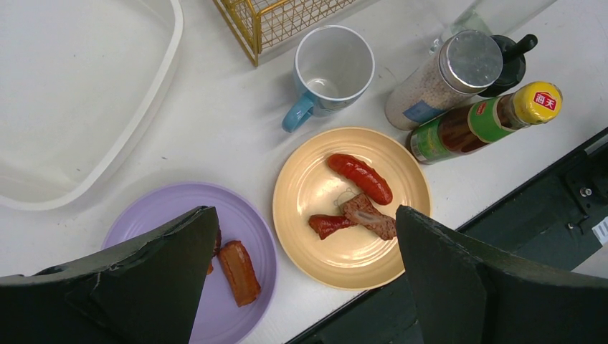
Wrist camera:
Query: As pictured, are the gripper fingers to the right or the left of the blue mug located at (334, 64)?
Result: left
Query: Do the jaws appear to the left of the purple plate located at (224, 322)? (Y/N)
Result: N
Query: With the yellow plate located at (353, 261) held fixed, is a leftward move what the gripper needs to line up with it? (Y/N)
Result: N
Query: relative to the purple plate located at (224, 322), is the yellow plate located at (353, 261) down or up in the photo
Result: up
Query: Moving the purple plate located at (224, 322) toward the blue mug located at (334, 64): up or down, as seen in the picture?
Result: up
